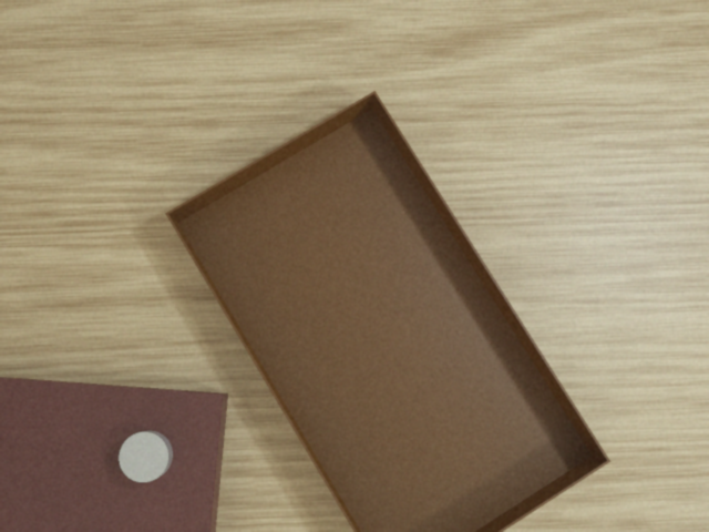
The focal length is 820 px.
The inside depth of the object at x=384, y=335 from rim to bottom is 3.6 centimetres.
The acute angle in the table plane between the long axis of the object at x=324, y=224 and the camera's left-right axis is 59 deg.
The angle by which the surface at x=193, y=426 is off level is 0 deg.
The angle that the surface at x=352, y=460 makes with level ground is 0 deg.
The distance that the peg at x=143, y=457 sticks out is 1.5 centimetres.
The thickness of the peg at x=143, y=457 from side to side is 3.4 centimetres.
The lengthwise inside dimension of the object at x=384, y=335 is 31.1 centimetres.
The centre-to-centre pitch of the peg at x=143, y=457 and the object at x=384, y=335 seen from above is 18.6 centimetres.
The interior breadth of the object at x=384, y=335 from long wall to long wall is 17.4 centimetres.
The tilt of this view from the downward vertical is 8 deg.
